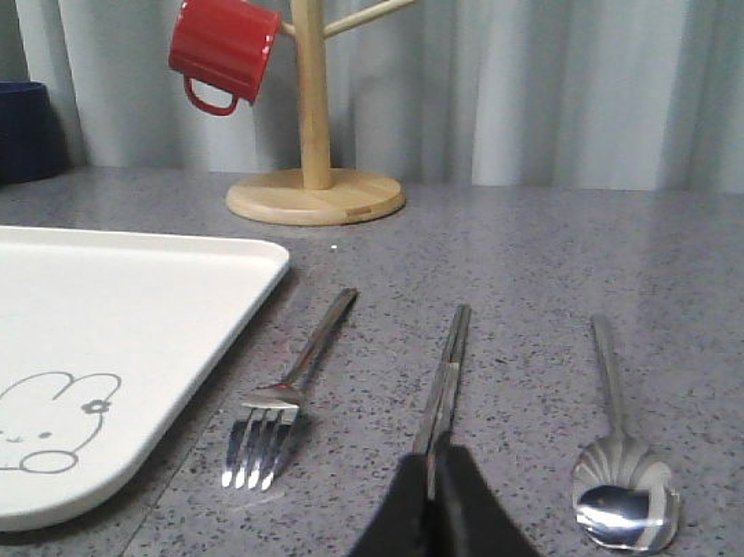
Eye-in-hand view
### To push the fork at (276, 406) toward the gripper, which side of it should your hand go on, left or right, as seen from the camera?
left

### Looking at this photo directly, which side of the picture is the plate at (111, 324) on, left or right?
left

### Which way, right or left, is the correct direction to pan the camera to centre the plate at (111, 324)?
left

